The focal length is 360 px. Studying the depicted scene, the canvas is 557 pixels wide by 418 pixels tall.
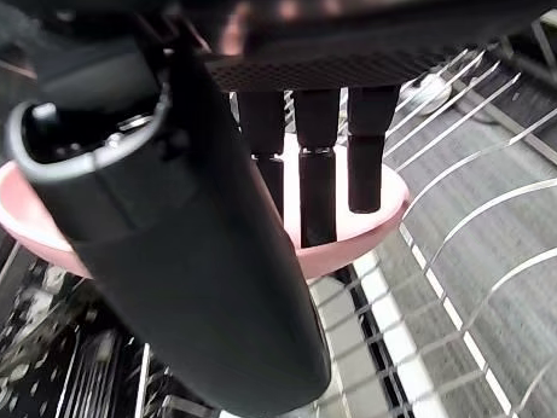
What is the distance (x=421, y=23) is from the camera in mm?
51

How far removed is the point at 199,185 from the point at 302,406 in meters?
0.06

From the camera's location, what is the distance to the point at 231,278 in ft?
0.20

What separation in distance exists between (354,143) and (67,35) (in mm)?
104

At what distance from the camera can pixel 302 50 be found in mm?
56

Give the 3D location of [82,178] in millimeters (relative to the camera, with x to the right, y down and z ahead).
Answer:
(-25, -4, 47)

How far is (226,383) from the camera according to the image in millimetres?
75

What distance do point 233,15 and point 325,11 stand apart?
1.2 cm

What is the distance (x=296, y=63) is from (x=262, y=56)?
0.60 inches

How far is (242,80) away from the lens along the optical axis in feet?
0.25

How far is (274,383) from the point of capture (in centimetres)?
7.7

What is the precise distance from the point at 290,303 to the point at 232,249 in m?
0.02

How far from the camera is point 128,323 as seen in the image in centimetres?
6.6

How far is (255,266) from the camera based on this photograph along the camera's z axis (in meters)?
0.06

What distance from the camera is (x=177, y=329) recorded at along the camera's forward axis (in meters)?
0.07

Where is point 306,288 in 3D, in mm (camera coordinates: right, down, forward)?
(6, 17, 77)

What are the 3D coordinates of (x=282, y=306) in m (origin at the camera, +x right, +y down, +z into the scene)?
(0.001, 0.018, 0.069)

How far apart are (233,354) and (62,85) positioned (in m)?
0.05

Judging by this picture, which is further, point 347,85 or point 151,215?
point 347,85

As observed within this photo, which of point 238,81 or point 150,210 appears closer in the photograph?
point 150,210
